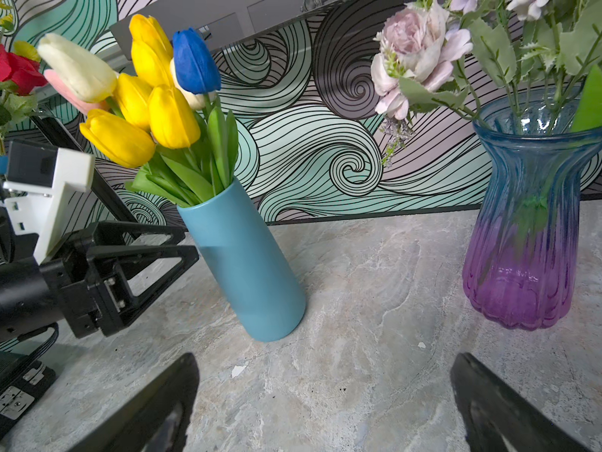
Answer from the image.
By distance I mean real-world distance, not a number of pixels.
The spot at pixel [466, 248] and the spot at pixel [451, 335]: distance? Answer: 0.155 meters
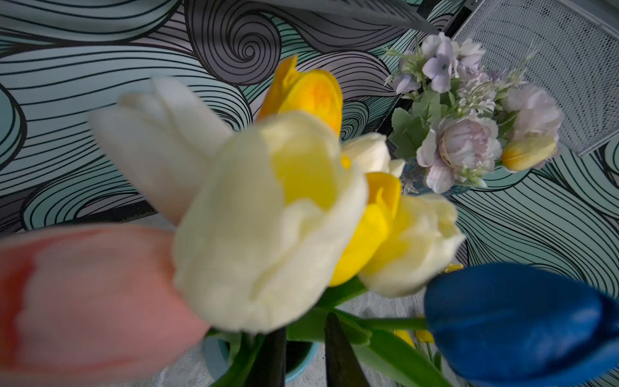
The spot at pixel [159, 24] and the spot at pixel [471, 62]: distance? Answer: 0.335 meters
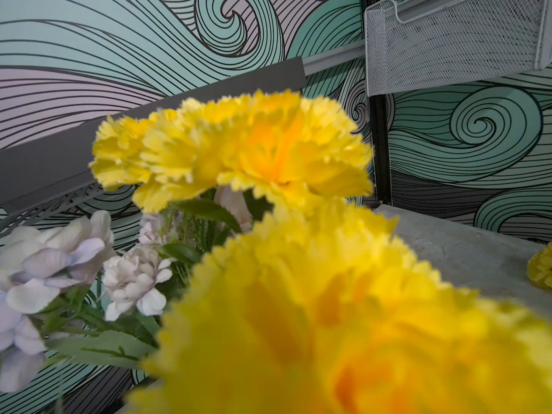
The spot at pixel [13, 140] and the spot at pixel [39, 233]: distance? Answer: 0.282 meters
